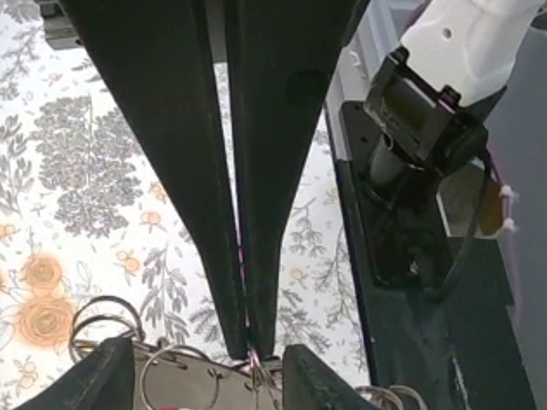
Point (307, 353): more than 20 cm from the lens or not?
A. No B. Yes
A
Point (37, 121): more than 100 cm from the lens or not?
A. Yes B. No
B
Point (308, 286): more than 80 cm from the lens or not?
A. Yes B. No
B
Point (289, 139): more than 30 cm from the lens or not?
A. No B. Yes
A
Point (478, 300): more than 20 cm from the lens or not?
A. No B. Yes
B
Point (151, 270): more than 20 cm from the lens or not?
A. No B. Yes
B
